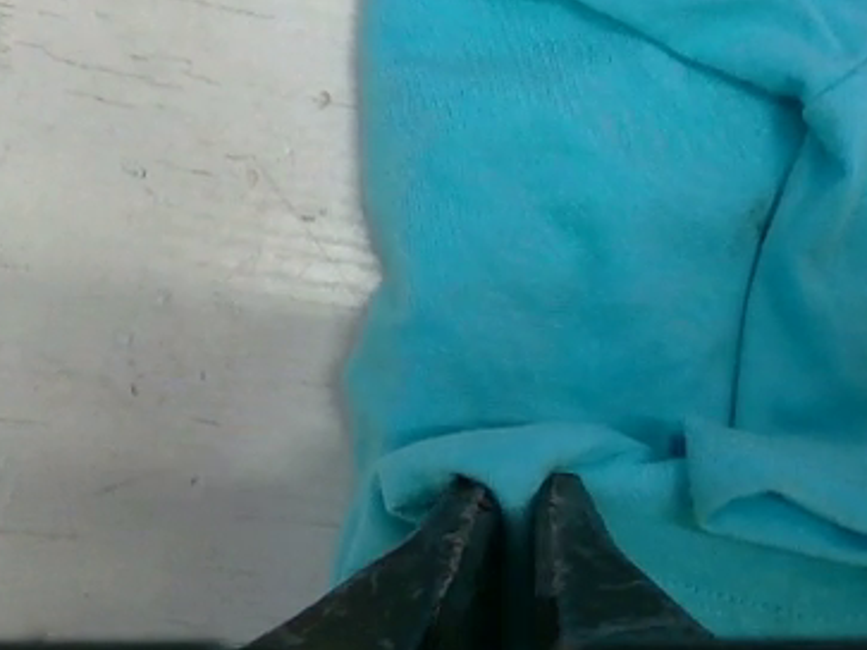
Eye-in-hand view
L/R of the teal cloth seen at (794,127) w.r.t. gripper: Right
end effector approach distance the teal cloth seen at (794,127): 7.1 centimetres
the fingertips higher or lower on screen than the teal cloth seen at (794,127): Lower
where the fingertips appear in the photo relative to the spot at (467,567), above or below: Above
